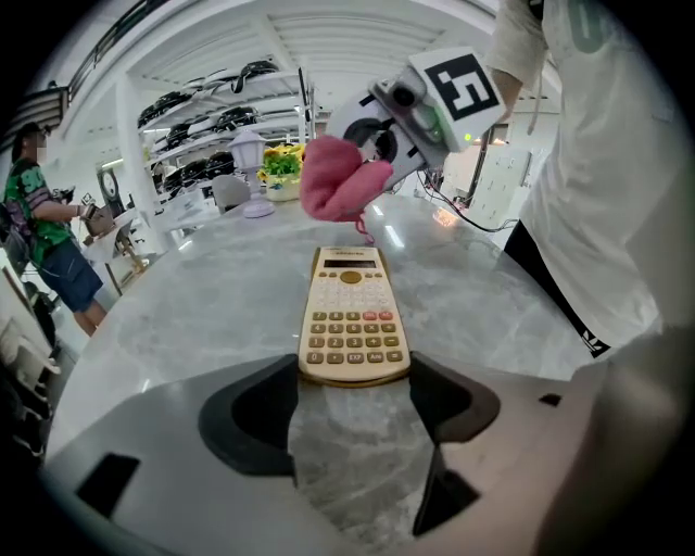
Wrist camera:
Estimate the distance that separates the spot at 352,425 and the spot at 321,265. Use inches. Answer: ~5.5 in
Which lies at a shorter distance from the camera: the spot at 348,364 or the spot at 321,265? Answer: the spot at 348,364
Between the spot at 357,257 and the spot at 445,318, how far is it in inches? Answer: ~4.4 in
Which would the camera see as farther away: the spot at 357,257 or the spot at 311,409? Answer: the spot at 357,257
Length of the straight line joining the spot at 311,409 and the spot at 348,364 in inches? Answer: ~1.5 in
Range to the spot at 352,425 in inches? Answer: ~3.1 in
